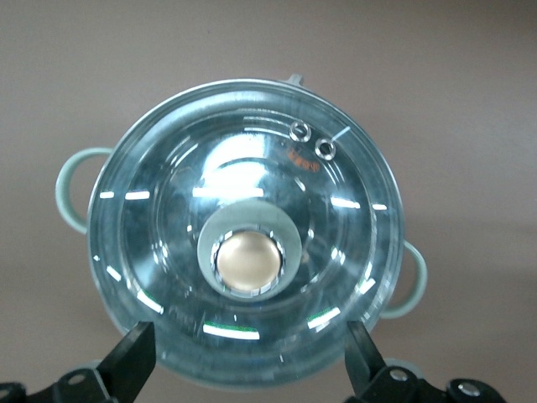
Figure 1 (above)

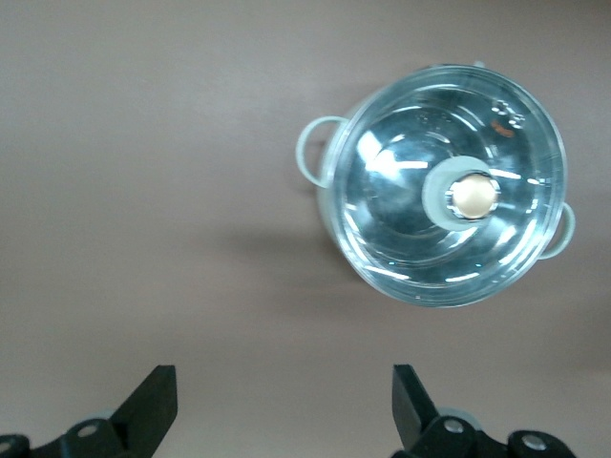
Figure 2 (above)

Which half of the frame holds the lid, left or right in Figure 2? right
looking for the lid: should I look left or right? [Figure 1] left
